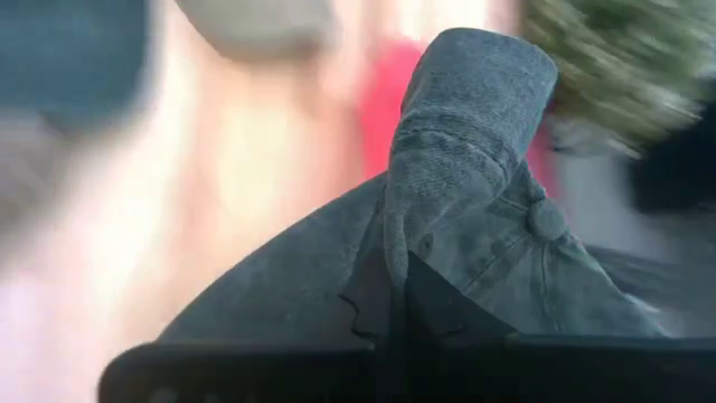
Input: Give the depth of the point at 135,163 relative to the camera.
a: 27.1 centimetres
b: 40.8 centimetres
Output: a
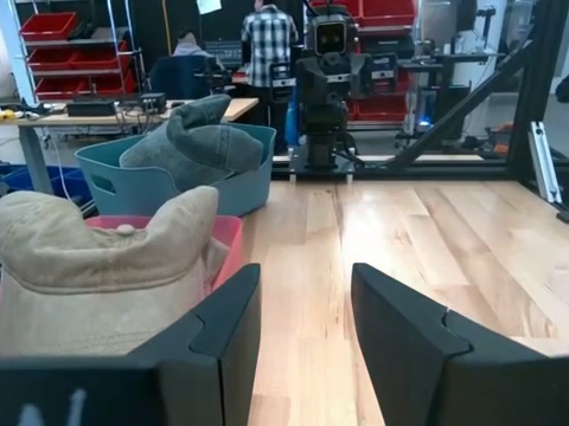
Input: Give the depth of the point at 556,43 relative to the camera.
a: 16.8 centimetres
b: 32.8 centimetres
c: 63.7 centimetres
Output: c
